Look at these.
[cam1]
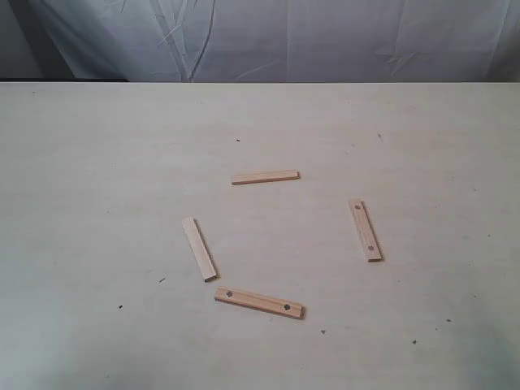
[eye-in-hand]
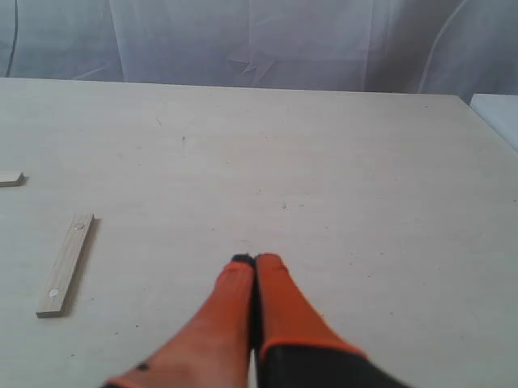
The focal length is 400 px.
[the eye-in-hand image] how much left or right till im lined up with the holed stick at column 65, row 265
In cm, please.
16.1 left
